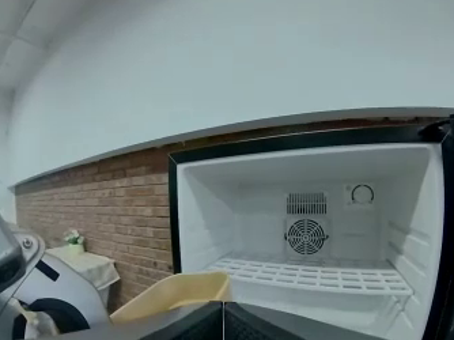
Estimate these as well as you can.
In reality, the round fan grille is 8 cm wide.
